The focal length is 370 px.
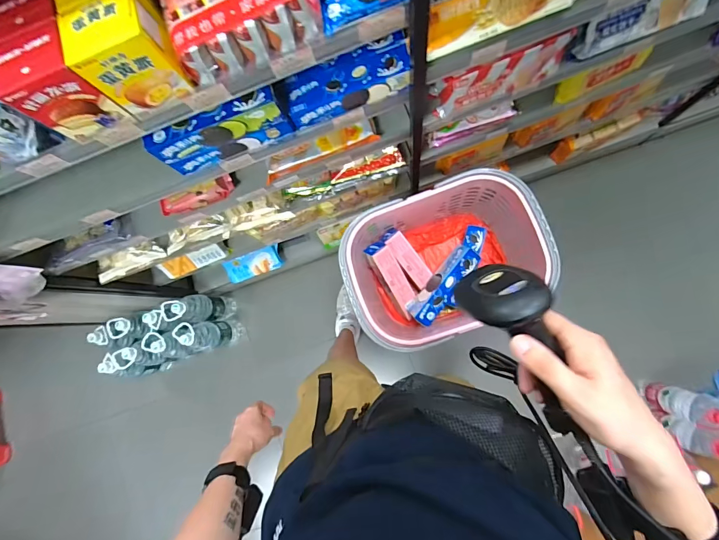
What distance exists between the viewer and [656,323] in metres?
1.62

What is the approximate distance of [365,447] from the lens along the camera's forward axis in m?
0.43

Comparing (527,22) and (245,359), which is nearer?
(527,22)

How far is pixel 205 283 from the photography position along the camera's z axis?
1424mm

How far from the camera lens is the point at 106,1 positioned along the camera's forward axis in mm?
381

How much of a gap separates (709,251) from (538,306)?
64.21 inches

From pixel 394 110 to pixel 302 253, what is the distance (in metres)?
0.78

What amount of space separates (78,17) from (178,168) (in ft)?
0.84

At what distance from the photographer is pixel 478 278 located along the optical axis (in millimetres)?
365

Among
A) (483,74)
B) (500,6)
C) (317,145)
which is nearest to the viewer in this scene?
(500,6)

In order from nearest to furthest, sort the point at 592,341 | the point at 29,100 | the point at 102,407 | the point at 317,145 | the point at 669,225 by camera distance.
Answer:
the point at 592,341 → the point at 29,100 → the point at 317,145 → the point at 669,225 → the point at 102,407

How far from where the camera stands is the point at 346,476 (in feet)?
1.29

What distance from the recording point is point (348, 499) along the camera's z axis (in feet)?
1.17

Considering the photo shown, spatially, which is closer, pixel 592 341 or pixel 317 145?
pixel 592 341

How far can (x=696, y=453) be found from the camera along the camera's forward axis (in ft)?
3.59

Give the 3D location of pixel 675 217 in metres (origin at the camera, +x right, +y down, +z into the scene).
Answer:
(1.257, -0.210, 1.474)

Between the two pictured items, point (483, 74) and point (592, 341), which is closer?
point (592, 341)

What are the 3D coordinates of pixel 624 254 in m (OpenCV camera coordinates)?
(1.176, -0.069, 1.642)

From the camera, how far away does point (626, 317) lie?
171.4cm

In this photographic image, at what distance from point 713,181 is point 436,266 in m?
1.24

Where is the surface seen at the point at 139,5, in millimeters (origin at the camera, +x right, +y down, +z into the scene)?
(-233, -280, 392)

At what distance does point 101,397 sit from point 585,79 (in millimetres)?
2203

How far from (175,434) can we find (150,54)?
1834mm
